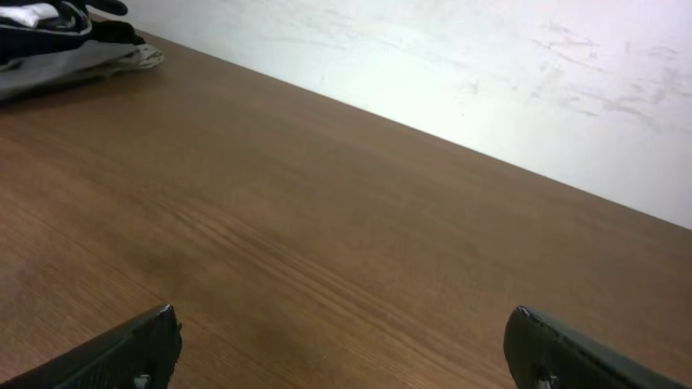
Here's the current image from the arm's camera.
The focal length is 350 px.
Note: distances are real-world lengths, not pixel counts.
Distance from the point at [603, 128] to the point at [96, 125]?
Approximately 70.5 cm

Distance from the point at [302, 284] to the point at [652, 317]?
Approximately 35.4 cm

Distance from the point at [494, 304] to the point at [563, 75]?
Approximately 36.9 cm

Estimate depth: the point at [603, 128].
Approximately 50.9 cm

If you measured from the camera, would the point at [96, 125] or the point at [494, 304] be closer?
The point at [494, 304]

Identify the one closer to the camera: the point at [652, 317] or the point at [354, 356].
The point at [354, 356]

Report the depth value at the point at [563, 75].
Approximately 50.1 cm

